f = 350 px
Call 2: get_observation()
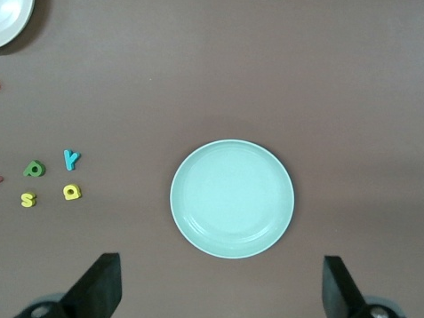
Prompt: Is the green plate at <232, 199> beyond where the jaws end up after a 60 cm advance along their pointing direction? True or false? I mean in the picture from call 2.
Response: False

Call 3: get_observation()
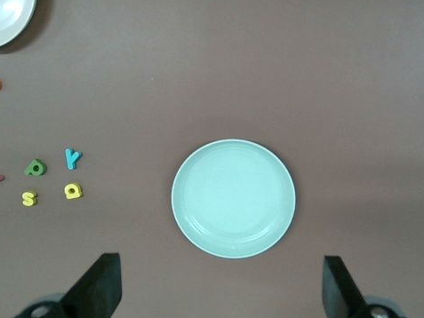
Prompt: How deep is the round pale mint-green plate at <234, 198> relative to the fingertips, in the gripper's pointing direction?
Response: 39.6 cm

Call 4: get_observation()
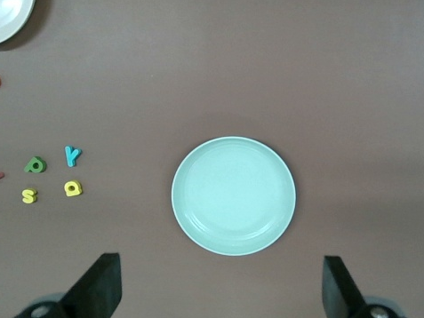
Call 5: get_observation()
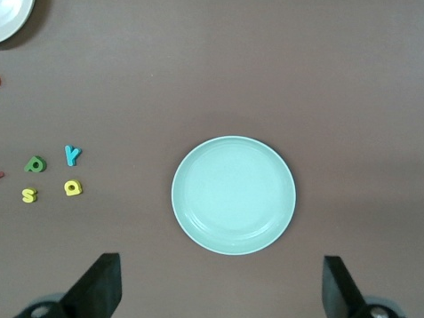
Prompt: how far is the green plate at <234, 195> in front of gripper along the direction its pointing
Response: 39.6 cm

